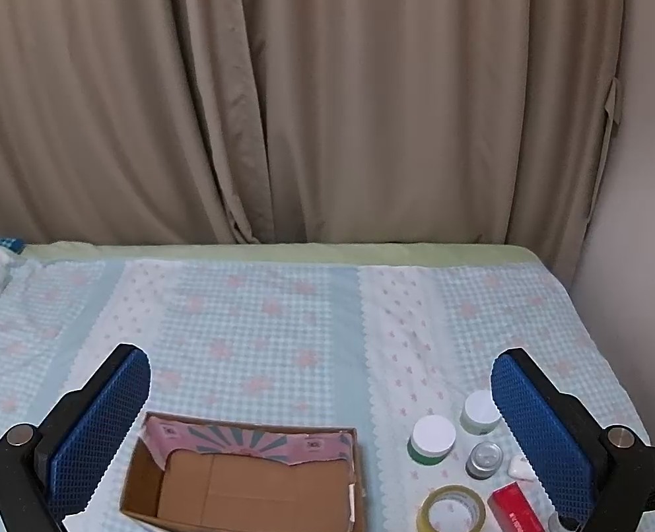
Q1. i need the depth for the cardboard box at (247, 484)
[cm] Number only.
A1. 52.9

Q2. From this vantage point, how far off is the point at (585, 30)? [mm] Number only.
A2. 701

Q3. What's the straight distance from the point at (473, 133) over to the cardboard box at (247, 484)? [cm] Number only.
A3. 84.9

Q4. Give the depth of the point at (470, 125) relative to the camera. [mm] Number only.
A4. 856

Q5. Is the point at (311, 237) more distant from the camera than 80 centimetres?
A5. Yes

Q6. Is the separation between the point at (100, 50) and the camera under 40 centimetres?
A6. No

